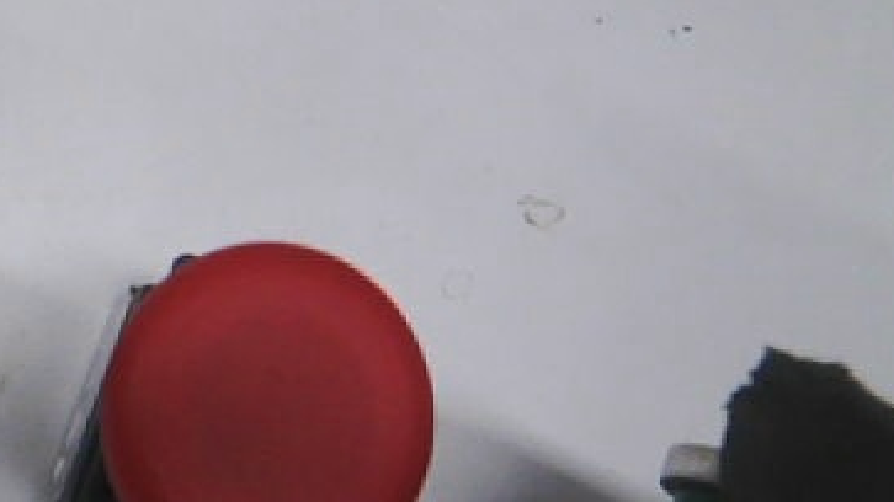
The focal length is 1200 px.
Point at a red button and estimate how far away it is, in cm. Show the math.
Pixel: (264, 387)
Edges: (104, 418), (432, 418)
Size in pixels = 432 − 104 = 328 px
Physical size ≈ 3.8 cm
Distance from the camera = focal length × physical size ÷ size in pixels = 1200 × 3.8 ÷ 328 = 13.9 cm
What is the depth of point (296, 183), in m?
0.222
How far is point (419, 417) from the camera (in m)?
0.141
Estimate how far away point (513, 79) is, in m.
0.239
